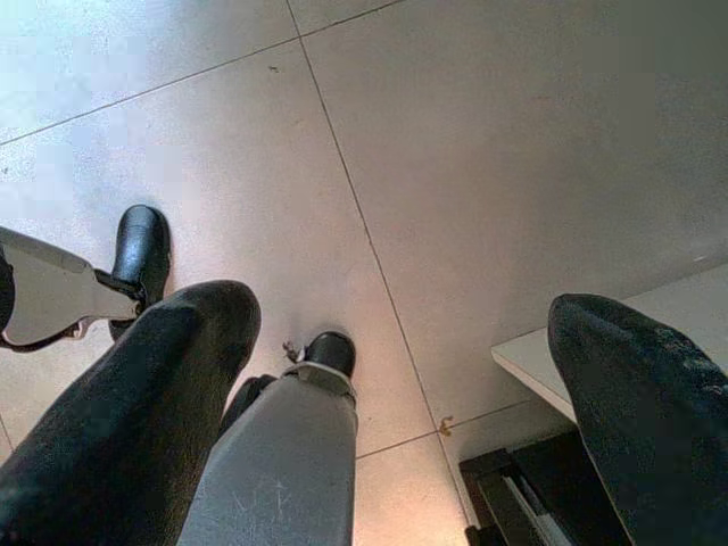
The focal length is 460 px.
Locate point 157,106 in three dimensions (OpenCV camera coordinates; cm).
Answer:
(-28.4, -22.2, 63.1)

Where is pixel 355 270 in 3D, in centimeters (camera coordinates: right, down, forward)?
(-1.2, 0.3, 63.8)

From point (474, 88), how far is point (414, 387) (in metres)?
0.421

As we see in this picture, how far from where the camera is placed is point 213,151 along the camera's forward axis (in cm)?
63.3

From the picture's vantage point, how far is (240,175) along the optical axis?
63.1 cm

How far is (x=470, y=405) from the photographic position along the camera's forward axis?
2.133ft

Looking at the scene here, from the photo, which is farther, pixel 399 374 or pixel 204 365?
pixel 399 374

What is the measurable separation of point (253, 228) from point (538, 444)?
0.497 meters

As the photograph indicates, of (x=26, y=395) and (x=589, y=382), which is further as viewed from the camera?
(x=26, y=395)

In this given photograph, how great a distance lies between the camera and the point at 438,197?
2.075 feet

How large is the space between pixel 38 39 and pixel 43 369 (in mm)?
454

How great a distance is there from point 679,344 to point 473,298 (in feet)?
1.905

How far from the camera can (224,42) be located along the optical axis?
0.626 meters

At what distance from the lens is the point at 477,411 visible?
65.0 centimetres

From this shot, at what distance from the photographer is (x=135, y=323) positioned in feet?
0.232

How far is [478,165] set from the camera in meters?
0.631

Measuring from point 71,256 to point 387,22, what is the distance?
19.08 inches

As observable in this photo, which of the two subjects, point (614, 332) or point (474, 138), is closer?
point (614, 332)

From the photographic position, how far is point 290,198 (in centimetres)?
62.8

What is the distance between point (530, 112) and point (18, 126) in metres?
0.706

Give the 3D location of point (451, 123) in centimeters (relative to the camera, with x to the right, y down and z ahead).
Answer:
(11.8, -19.7, 62.8)
